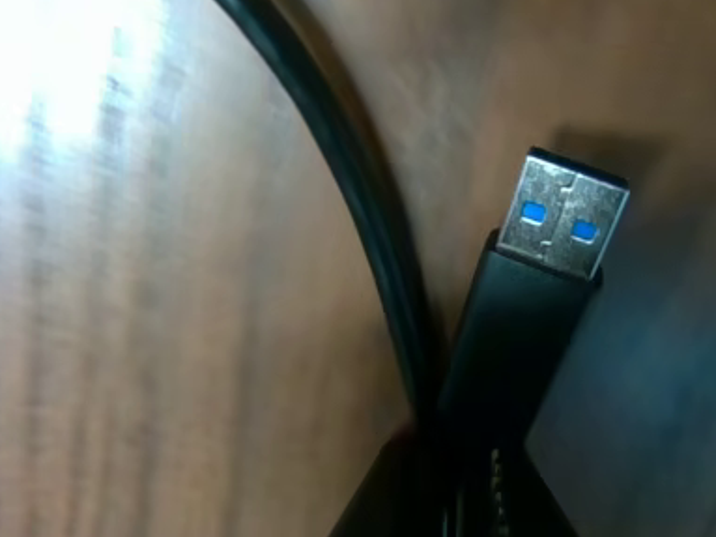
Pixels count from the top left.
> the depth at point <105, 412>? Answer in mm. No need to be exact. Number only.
92
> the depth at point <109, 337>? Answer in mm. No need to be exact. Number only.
87
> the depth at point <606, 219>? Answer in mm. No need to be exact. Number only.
67
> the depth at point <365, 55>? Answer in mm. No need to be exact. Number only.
72
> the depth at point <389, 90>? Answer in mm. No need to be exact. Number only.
74
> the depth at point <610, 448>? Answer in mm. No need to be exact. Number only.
97
